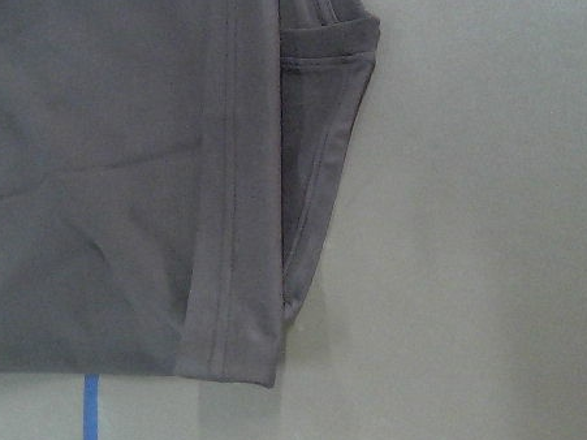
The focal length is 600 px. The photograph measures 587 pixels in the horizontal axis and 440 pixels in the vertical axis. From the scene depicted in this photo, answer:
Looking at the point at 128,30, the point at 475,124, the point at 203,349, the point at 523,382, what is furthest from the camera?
the point at 128,30

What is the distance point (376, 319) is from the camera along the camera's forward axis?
28.7cm

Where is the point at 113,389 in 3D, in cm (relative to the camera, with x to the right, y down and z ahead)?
(-9.8, 9.3, 33.4)

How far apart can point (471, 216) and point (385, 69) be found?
0.086m

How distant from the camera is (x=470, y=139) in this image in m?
0.284

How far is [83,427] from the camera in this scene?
13.31 inches

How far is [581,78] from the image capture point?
0.270 m

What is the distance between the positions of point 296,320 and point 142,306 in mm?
90

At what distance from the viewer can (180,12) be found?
1.161 feet

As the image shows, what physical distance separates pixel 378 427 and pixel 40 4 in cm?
34.2

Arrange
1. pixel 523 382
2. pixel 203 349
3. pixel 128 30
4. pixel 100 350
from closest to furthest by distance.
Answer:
pixel 523 382 < pixel 203 349 < pixel 100 350 < pixel 128 30

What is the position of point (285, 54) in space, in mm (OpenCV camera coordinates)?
(-4, -91, 324)

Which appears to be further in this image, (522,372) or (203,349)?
(203,349)

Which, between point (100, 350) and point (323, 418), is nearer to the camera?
point (323, 418)

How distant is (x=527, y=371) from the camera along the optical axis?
0.859 ft

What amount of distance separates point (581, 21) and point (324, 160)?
0.135m

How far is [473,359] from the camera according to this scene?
270 mm

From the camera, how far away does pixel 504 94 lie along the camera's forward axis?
0.281m

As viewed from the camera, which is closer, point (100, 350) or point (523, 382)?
point (523, 382)

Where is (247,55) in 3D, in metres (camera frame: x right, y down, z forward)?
(-0.025, -0.092, 0.330)

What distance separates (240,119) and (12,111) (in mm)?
174

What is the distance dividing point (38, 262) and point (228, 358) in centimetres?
14.2

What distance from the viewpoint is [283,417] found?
0.297 metres
